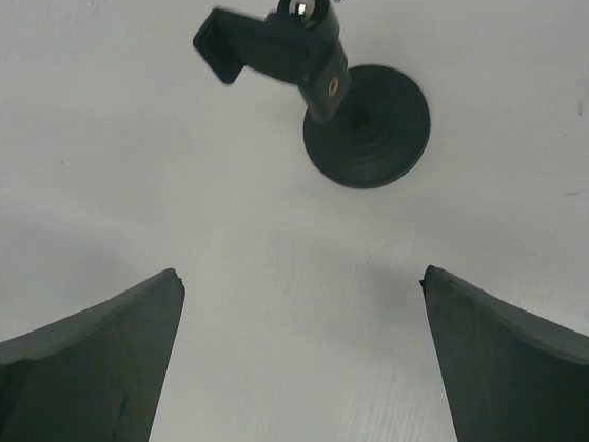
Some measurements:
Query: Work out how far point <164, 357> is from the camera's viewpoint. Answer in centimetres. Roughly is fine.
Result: I'd estimate 13cm.
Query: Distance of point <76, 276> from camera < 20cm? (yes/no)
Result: no
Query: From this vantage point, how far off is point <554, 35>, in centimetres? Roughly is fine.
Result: Approximately 33cm.
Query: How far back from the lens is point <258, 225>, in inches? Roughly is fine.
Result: It's 15in away.
